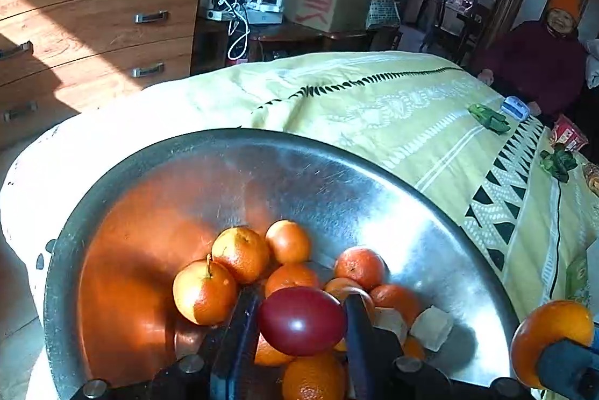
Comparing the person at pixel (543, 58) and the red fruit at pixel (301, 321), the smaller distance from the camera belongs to the red fruit.
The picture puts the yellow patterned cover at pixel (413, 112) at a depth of 574 millimetres.
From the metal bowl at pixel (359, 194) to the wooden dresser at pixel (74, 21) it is 880 millimetres.
